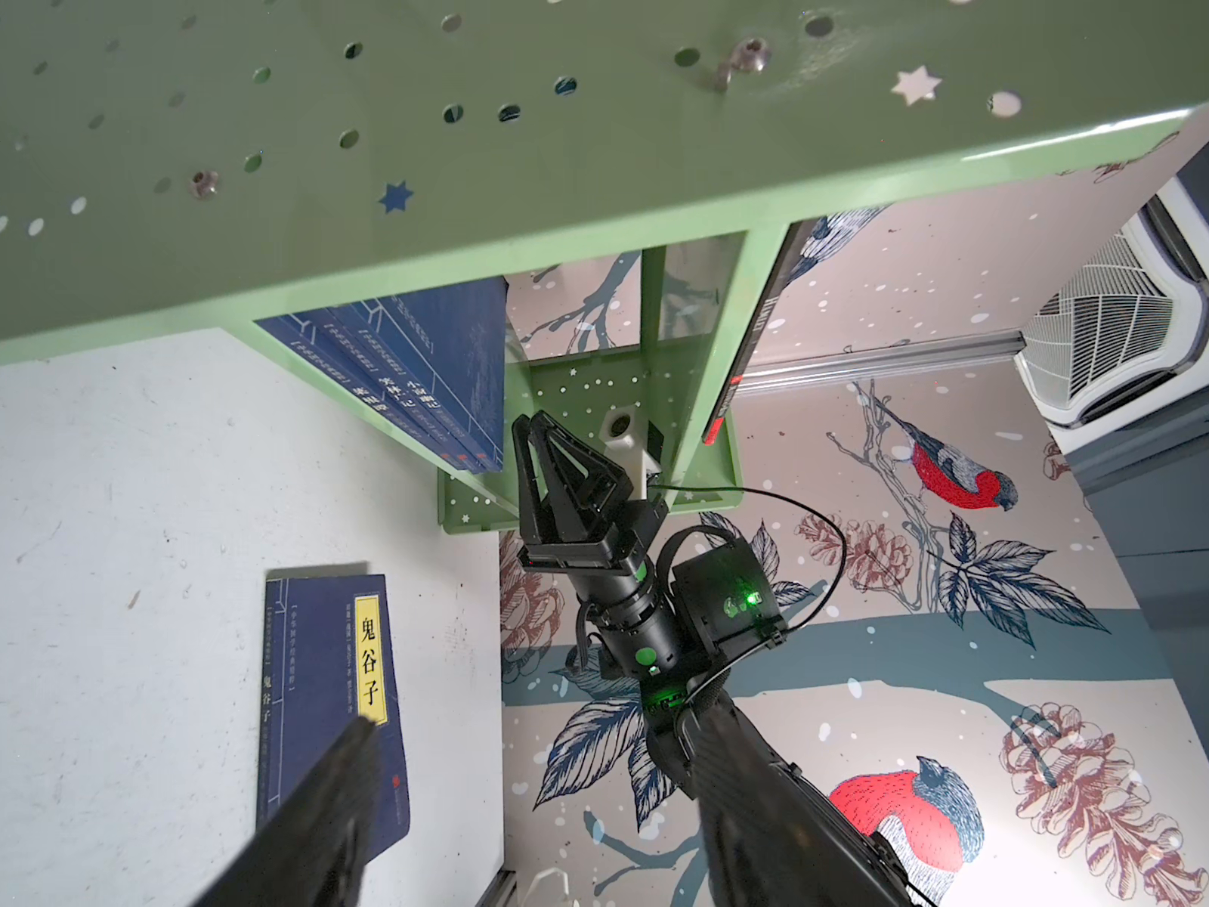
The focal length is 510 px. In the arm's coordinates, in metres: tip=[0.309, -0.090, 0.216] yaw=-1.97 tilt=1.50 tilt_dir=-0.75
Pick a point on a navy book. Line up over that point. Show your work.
Navy book: pixel (329, 678)
Going straight down, the gripper lands: left of the picture
Error right in the picture: about 0.228 m
Error up in the picture: about 0.103 m
Picture right, in the arm's axes = (cos(yaw), sin(yaw)) = (cos(-1.97), sin(-1.97)) = (-0.389, -0.921)
Picture up, in the arm's axes = (-sin(yaw), cos(yaw)) = (0.921, -0.389)
Move = error right * picture right + error up * picture up = 0.228 * (-0.389, -0.921) + 0.103 * (0.921, -0.389) = (0.006, -0.250) m
Target = tip + move = (0.309, -0.090) + (0.006, -0.250) = (0.315, -0.340) m
Distance to move = sqrt(0.006^2 + (-0.250)^2) = 0.250 m
Already lined up (within 0.02 m)? 0.250 >= 0.02, so no
